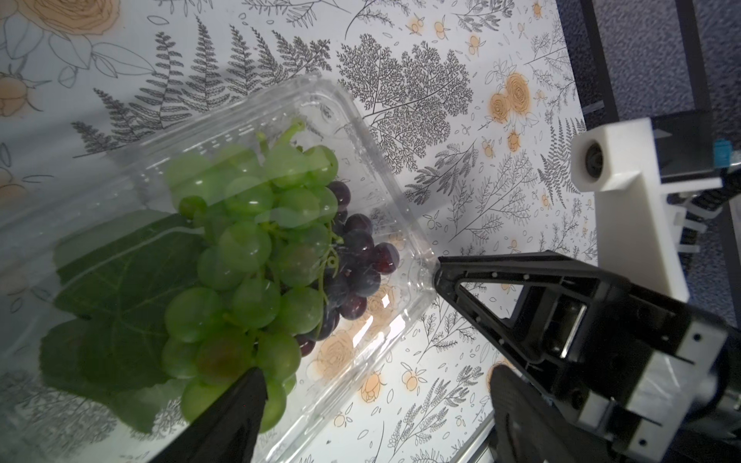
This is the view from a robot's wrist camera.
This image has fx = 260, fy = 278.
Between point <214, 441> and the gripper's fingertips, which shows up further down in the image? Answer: Point <214, 441> is further down in the image.
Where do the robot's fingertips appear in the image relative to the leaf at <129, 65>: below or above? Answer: In the image, the robot's fingertips are below the leaf at <129, 65>.
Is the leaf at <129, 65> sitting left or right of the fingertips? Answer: Pretty sure it's left.
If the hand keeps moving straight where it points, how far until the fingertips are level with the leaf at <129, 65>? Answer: Roughly 4.0 inches.
